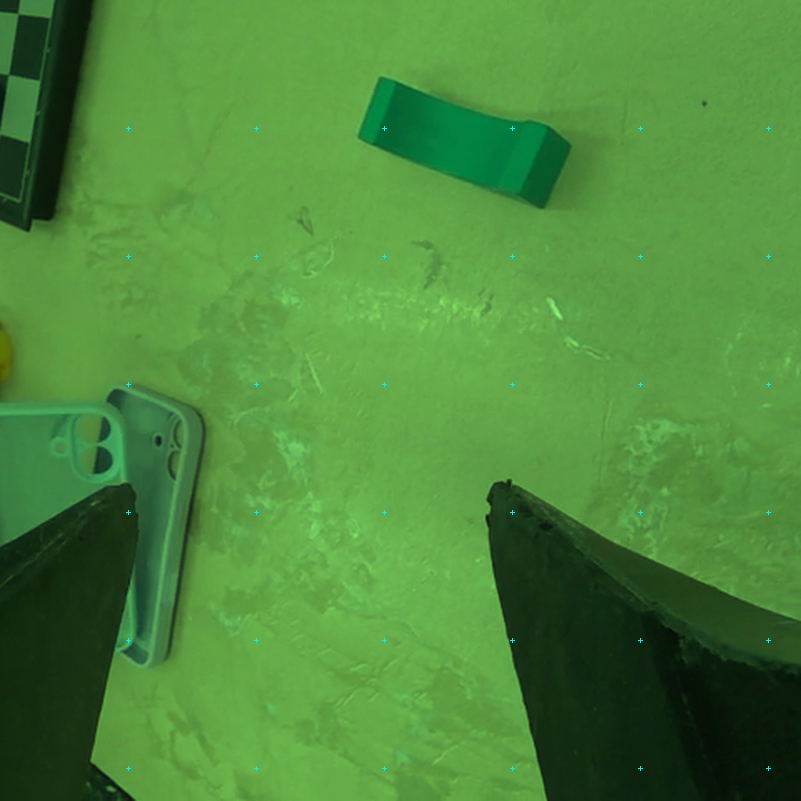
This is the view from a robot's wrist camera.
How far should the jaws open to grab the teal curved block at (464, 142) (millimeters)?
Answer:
25 millimetres
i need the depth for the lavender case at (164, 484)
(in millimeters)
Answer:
383 millimetres
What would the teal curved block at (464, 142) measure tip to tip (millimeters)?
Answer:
77 millimetres
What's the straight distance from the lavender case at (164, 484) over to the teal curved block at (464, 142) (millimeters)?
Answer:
224 millimetres
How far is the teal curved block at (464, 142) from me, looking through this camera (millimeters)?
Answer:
273 millimetres
